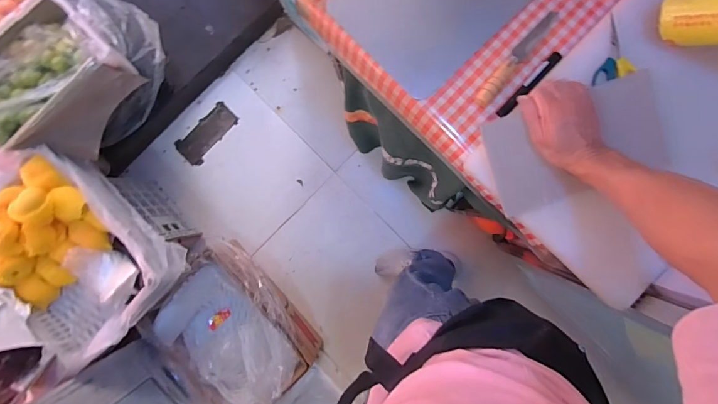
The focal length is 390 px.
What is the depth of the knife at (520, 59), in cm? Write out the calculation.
Edge pixels: (557, 12), (476, 105)
Physical size across the view ≈ 19.7 cm
Size in pixels = √((557 − 476)² + (105 − 12)²) = 123 px
Distance from the camera = focal length × physical size / size in pixels = 390 × 19.7 / 123 = 62.5 cm
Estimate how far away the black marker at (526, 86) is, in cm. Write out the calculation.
Edge pixels: (560, 53), (498, 117)
Physical size across the view ≈ 14.1 cm
Size in pixels = √((560 − 498)² + (117 − 53)²) = 89 px
Distance from the camera = focal length × physical size / size in pixels = 390 × 14.1 / 89 = 61.8 cm
